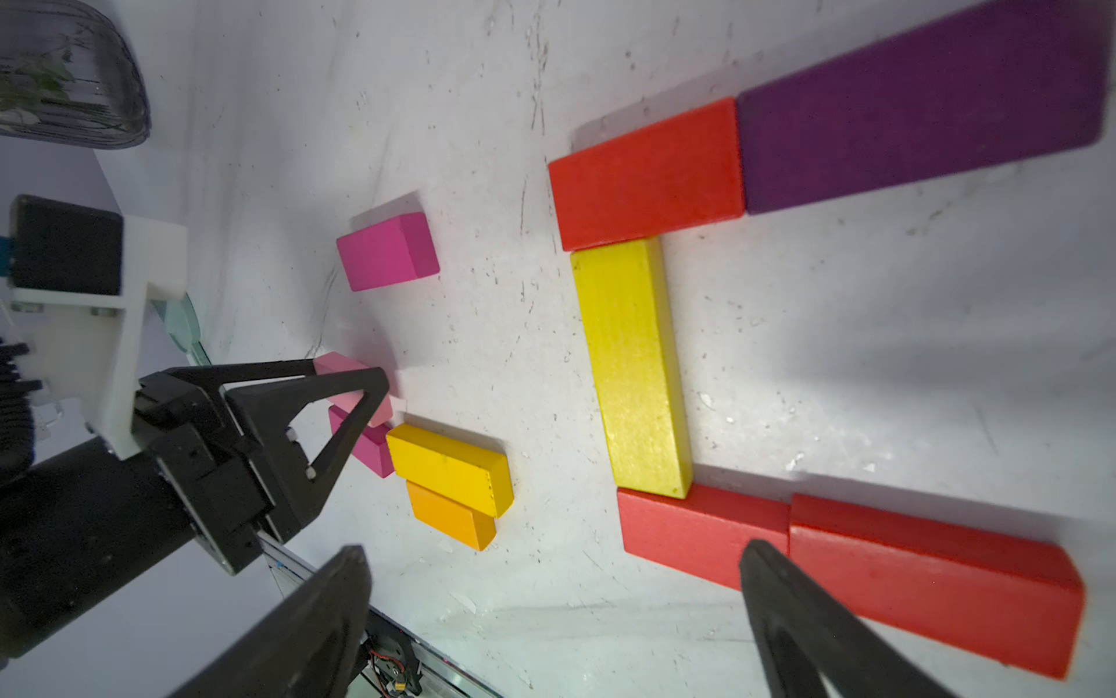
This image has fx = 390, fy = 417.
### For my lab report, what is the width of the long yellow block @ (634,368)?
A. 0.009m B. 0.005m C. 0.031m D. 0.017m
C.

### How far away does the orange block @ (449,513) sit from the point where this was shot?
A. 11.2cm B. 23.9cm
B.

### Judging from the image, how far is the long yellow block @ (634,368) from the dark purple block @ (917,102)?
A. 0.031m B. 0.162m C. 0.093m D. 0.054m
C.

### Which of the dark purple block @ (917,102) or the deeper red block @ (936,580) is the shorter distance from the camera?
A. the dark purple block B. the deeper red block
A.

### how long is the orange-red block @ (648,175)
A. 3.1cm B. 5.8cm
B.

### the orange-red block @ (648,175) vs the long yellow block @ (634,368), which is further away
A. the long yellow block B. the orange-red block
A.

